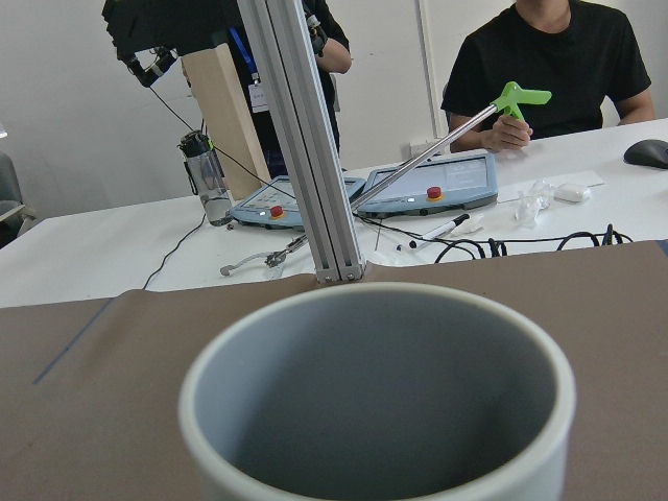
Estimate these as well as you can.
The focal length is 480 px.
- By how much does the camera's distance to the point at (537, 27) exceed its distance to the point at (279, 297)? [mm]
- Roughly 618 mm.
